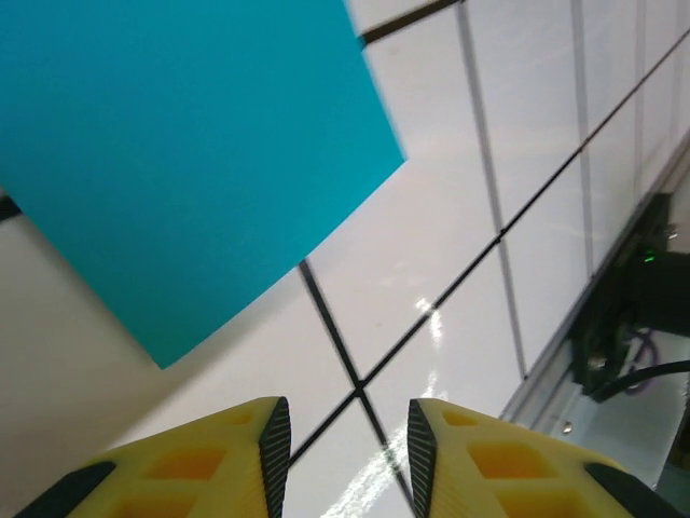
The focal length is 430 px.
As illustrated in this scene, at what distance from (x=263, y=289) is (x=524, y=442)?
0.071m

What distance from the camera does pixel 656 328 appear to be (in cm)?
32.1

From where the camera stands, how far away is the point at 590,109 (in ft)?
0.804

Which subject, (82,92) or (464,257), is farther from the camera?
(464,257)

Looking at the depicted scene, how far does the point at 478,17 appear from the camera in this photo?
159 millimetres

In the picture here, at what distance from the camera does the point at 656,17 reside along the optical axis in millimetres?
295

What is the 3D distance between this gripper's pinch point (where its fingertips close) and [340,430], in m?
0.057

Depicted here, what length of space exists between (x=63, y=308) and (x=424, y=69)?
127 mm

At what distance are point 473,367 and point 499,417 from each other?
0.169 feet

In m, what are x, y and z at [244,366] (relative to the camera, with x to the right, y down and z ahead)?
(-0.027, 0.028, 0.115)

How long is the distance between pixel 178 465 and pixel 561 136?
23.3cm

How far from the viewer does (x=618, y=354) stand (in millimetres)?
331

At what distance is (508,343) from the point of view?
0.223m

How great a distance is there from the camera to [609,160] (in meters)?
0.282

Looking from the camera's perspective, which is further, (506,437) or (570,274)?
(570,274)

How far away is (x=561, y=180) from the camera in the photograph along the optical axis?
23.4 cm

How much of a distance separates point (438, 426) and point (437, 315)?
102mm

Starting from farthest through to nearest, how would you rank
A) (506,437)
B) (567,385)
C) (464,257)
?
(567,385) → (464,257) → (506,437)

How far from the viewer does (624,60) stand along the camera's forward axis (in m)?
0.269

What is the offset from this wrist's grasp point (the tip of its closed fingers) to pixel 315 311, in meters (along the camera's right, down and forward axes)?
(-0.010, -0.019, 0.035)

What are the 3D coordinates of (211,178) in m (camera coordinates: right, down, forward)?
(-0.031, -0.019, 0.099)

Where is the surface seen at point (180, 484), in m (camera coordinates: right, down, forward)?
(-0.022, 0.030, 0.058)

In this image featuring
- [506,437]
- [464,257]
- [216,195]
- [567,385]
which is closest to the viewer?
[506,437]

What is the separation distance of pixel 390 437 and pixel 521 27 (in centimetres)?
17.9

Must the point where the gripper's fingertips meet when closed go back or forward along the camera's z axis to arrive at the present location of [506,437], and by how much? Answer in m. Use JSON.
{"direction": "back", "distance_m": 0.023}

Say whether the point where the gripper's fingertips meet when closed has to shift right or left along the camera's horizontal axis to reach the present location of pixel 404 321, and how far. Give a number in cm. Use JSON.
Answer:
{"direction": "right", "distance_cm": 2.2}

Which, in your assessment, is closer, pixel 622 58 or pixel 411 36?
pixel 411 36
